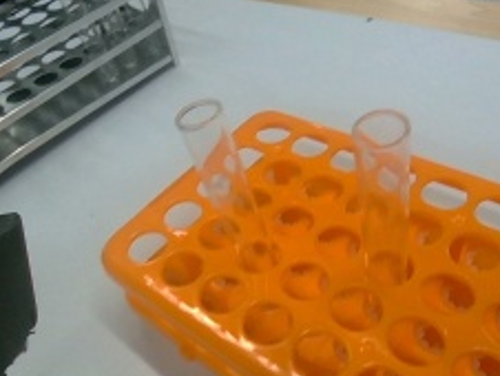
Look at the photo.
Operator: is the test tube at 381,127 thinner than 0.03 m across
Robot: Yes.
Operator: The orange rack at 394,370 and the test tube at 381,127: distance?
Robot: Around 0.076 m.
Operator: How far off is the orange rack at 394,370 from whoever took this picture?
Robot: Around 0.152 m.
